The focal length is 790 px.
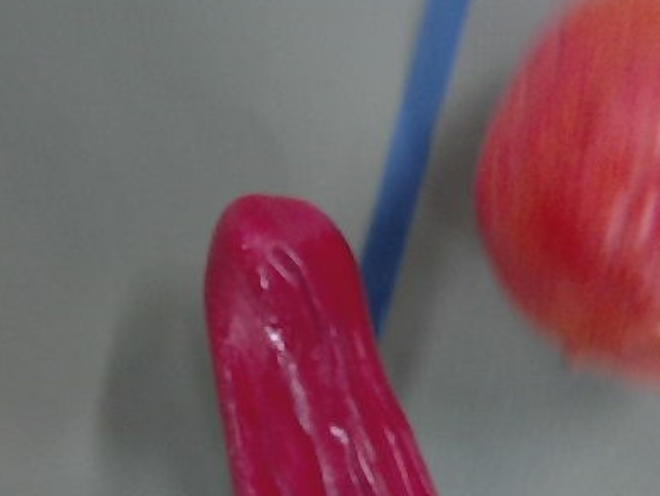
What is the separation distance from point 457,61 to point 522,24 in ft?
0.057

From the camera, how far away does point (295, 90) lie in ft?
0.622

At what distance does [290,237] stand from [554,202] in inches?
1.89

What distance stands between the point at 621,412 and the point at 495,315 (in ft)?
0.138

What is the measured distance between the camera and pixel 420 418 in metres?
0.198

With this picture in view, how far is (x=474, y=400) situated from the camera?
0.198 metres

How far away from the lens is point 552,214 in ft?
0.461

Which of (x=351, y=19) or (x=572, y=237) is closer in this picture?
(x=572, y=237)

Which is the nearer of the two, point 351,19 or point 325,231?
point 325,231

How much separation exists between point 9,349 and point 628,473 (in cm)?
16.0

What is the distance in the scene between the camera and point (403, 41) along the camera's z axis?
0.190 m

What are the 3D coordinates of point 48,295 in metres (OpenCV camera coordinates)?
(-0.069, 0.012, 0.190)

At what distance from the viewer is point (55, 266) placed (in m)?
0.189

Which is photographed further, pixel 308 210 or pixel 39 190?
pixel 39 190

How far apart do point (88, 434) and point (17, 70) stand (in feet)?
0.293

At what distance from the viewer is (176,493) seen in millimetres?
196

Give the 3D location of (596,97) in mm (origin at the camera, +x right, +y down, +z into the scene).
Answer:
(45, -25, 135)

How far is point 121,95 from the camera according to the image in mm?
187

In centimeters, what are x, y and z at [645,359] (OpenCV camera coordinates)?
(5.8, 2.1, 14.5)

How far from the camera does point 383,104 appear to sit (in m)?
0.191

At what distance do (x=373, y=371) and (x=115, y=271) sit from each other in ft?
0.255
